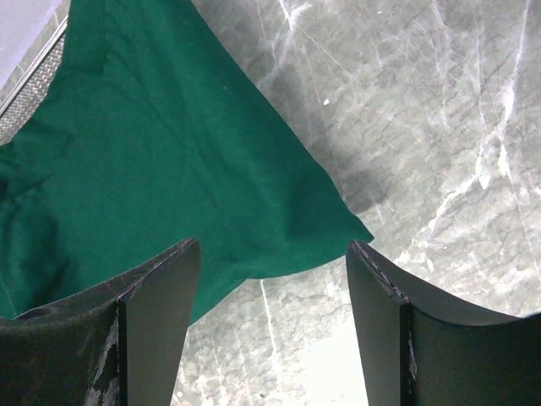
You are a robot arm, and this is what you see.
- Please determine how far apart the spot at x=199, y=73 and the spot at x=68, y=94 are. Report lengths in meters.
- I get 0.205 m.
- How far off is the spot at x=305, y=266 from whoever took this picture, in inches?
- The depth is 10.3 in.
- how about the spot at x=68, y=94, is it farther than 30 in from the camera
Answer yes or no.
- No
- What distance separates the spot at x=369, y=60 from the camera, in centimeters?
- 27.8 cm, roughly.
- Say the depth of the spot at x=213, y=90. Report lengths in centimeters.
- 26.1 cm.
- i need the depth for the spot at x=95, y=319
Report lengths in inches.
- Estimated at 2.9 in.
